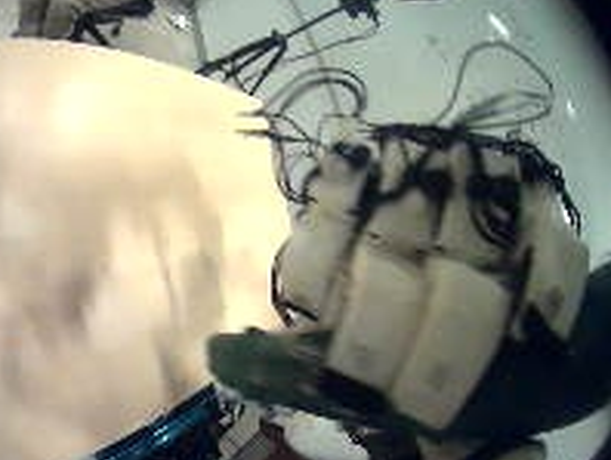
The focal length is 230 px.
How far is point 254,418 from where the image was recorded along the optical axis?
154.2 cm

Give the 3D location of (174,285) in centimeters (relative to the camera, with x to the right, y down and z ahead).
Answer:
(-24.5, 10.7, 38.1)

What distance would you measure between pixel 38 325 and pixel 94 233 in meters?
0.169

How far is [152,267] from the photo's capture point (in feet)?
1.133

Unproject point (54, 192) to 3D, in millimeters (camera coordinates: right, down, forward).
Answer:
(-357, -66, 203)

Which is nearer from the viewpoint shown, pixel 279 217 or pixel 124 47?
pixel 279 217

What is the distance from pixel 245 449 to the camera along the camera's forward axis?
1365mm

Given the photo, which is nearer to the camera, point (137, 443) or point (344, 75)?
point (137, 443)

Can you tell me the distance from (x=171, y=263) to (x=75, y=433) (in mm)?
357

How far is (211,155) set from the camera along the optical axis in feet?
1.745

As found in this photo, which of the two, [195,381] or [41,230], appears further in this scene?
[195,381]

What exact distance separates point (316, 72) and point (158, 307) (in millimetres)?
1349

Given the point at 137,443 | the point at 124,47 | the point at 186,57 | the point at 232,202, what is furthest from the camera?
the point at 186,57

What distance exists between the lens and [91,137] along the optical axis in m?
0.264

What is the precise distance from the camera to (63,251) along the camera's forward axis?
0.208 m

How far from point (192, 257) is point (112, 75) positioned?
0.429 m

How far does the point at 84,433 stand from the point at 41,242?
32.1 cm

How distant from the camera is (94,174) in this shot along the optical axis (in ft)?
0.874

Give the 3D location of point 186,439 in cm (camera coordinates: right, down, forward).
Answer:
(-24.0, 50.4, 36.3)

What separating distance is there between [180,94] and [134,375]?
631 mm

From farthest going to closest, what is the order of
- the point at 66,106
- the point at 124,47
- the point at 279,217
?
the point at 124,47, the point at 279,217, the point at 66,106

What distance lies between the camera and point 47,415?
4.72 inches

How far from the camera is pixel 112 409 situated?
0.711 feet
